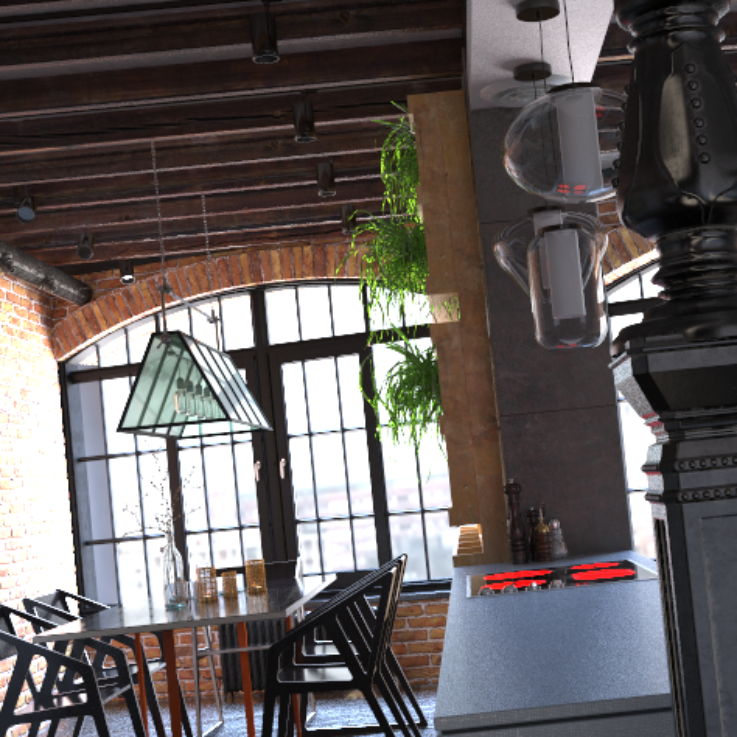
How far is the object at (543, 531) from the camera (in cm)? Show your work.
Edge pixels: (543, 503), (543, 560)
Real size: about 19.1 cm
Size in the image = 560 - 503 = 57 px
Focal length: about 1380 px
Depth = focal length * real size / size in the image = 1380 * 19.1 / 57 = 462.4 cm
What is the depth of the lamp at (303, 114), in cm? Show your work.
Edge pixels: (303, 92), (306, 143)
Real size: about 20.0 cm
Size in the image = sqrt((306 - 303)^2 + (143 - 92)^2) = 51 px
Depth = focal length * real size / size in the image = 1380 * 20.0 / 51 = 541.2 cm
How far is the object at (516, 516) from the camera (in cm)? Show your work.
Edge pixels: (512, 479), (521, 563)
Real size: about 27.9 cm
Size in the image = sqrt((521 - 512)^2 + (563 - 479)^2) = 84 px
Depth = focal length * real size / size in the image = 1380 * 27.9 / 84 = 458.4 cm
